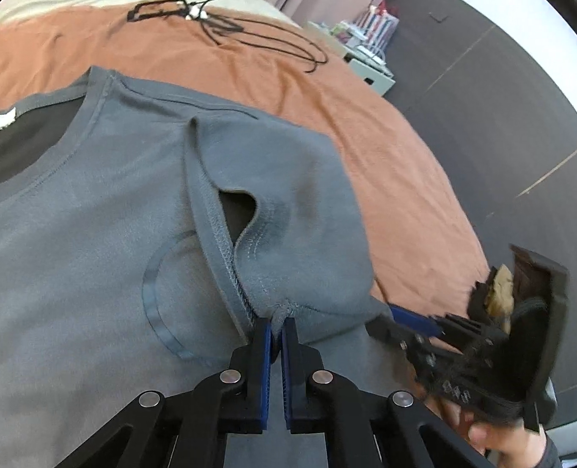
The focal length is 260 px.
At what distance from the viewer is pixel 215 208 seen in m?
0.155

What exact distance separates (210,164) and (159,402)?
14.7 cm

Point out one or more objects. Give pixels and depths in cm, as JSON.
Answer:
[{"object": "grey T-shirt", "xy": [59, 239], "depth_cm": 11.2}]

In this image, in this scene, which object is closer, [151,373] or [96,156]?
[151,373]

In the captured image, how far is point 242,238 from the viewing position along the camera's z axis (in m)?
0.150

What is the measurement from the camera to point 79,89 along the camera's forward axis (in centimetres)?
14.3

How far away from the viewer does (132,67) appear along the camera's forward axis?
0.181 m

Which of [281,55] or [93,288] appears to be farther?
[281,55]

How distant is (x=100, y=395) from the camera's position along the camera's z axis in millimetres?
88

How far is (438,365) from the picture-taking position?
133mm

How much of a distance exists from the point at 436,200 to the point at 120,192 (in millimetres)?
437

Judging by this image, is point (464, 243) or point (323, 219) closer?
point (323, 219)

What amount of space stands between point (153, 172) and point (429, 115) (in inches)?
55.21

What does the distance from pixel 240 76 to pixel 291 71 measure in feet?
0.254

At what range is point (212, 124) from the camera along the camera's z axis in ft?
0.568

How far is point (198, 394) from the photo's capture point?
62 millimetres

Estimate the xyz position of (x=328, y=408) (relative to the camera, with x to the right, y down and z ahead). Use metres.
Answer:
(0.012, 0.050, 0.062)

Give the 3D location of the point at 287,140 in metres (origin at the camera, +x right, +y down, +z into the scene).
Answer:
(0.000, -0.076, 0.200)
